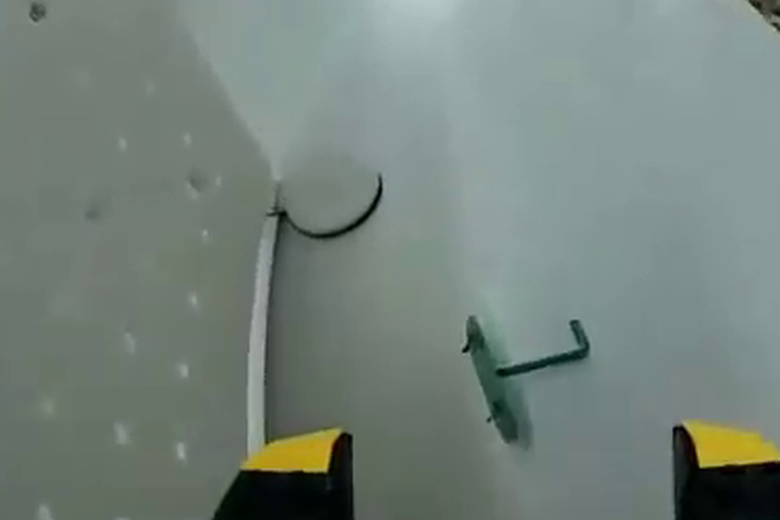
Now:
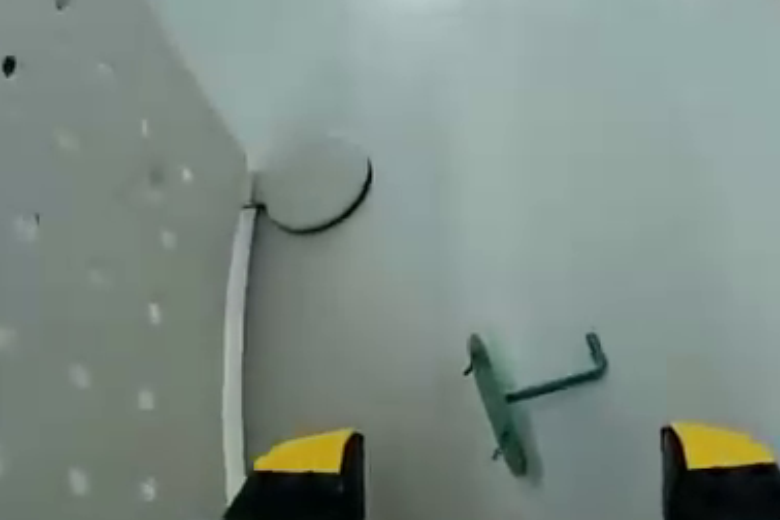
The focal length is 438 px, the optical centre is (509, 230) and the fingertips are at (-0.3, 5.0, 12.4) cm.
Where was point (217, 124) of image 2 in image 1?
[245, 136]
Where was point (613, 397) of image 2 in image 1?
[597, 373]
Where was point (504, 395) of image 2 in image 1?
[496, 369]
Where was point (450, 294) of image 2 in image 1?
[453, 285]
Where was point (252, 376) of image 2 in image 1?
[274, 365]
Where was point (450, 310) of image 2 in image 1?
[452, 299]
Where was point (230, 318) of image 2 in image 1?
[256, 312]
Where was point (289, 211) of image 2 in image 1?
[309, 218]
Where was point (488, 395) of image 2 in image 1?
[482, 370]
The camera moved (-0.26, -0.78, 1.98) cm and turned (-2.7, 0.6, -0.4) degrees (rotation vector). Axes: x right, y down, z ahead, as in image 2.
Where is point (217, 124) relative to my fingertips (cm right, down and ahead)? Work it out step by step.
Same point in image 1: (245, 136)
Lens distortion: too large to triangulate
Depth by eye ≈ 14.6 cm
Right of the camera ≈ -11.9 cm
Down from the camera ≈ -4.3 cm
Offset = (right, down, depth) − fingertips = (-11.9, -4.3, 14.6) − (-0.3, 5.0, 12.4) = (-11.6, -9.3, 2.2) cm
Is that point where the fingertips would close? no
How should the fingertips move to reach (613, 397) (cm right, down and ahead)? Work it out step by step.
Same point in image 1: (597, 373)
Lens distortion: small
Corrected for the turn = (597, 373) rotated by (2.7, -0.6, 0.4) degrees = (590, 351)
Parallax in y = 351 − 397 = -46 px
Pixels from centre = 351 − 230 = 121 px
Depth = (focal length × move down − pixels from centre × move ahead) / parallax = (438 × (-0.78) − 121 × 1.98) / (-46) = (-341.64 − 239.58) / (-46) = -581.22 / (-46) = 12.6 cm
Right of the camera ≈ 3.3 cm
Down from the camera ≈ 5.2 cm
Offset = (right, down, depth) − fingertips = (3.3, 5.2, 12.6) − (-0.3, 5.0, 12.4) = (3.6, 0.2, 0.2) cm
Is that point where the fingertips would close? maybe
